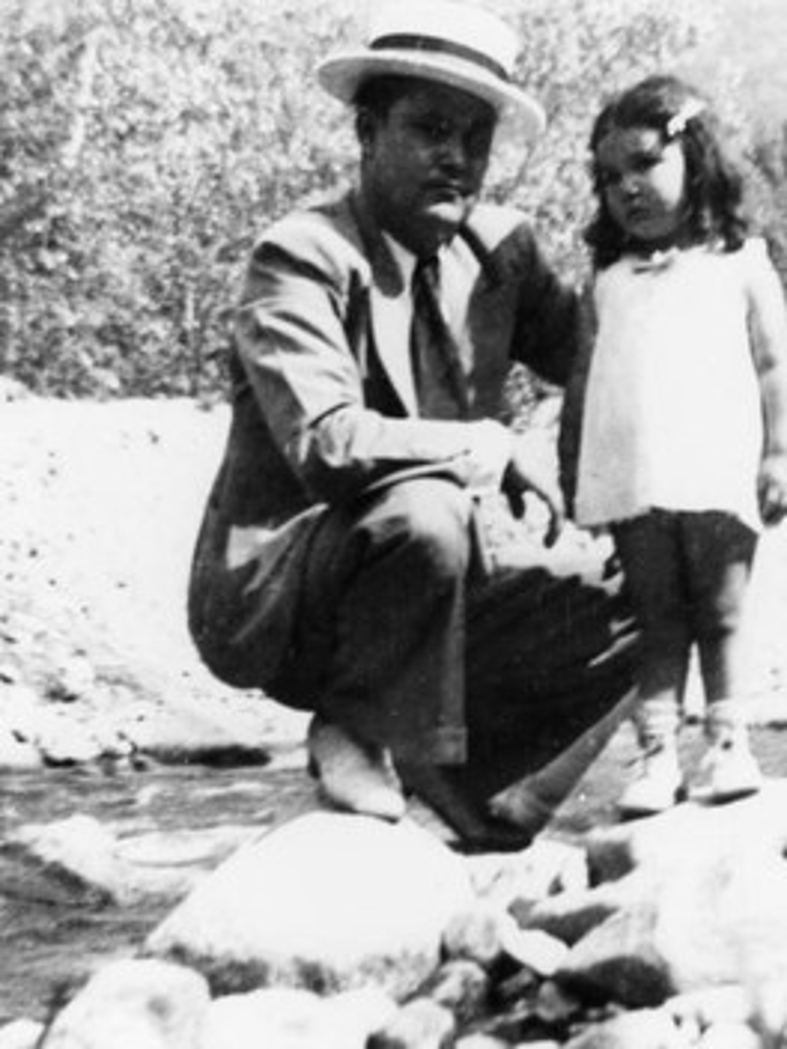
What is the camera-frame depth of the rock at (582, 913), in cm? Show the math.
Opposite edges: (524, 925), (631, 893)
Real size parallel to the image plane ≈ 20.5 cm
Size in the image = √((631 - 524)² + (925 - 893)²) = 112 px
Focal length ≈ 2150 px
Depth = focal length × real size / size in the image = 2150 × 20.5 / 112 = 393.5 cm
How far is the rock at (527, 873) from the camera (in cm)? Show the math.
Opposite edges: (471, 887), (586, 857)
Real size parallel to the image plane ≈ 24.6 cm
Size in the image = √((586 - 471)² + (887 - 857)²) = 119 px
Depth = focal length × real size / size in the image = 2150 × 24.6 / 119 = 444.5 cm
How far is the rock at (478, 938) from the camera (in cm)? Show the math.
Opposite edges: (444, 931), (507, 948)
Real size parallel to the image plane ≈ 12.1 cm
Size in the image = √((507 - 444)² + (948 - 931)²) = 65 px
Depth = focal length × real size / size in the image = 2150 × 12.1 / 65 = 400.2 cm
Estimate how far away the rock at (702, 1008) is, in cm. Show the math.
Opposite edges: (664, 1006), (751, 998)
Real size parallel to the image plane ≈ 13.9 cm
Size in the image = √((751 - 664)² + (1006 - 998)²) = 87 px
Depth = focal length × real size / size in the image = 2150 × 13.9 / 87 = 343.5 cm
